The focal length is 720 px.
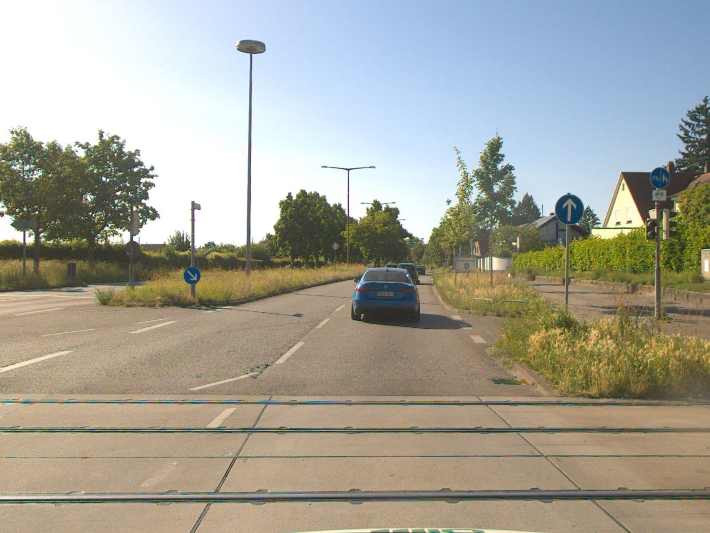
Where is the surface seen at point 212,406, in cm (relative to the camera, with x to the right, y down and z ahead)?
(-161, 150, 818)

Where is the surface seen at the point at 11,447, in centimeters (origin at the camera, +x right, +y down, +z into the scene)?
(-292, 147, 626)

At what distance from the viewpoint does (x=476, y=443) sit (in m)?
6.54

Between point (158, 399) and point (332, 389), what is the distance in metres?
2.14

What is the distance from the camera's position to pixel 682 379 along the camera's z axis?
9.15 metres

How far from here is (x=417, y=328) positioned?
59.1 ft

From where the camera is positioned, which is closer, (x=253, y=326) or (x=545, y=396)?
(x=545, y=396)

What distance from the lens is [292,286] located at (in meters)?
38.6

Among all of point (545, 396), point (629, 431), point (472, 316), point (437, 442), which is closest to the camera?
point (437, 442)

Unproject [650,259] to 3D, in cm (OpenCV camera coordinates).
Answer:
(1368, -30, 3262)

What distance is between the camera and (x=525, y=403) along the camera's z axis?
27.9 feet

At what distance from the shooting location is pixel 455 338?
1591 cm

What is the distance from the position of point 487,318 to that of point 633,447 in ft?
50.0

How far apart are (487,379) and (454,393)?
1.30 metres

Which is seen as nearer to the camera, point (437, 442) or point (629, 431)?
point (437, 442)

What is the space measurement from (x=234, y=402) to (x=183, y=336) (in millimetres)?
7029

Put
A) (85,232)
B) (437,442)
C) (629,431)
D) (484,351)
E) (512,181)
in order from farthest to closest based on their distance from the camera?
1. (85,232)
2. (512,181)
3. (484,351)
4. (629,431)
5. (437,442)

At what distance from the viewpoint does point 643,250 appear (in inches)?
1296

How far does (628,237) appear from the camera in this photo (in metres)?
35.0

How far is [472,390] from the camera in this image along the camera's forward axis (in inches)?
365

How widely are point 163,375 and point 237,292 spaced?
56.2 feet

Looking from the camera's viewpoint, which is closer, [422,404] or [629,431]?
[629,431]

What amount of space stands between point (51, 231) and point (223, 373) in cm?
5164
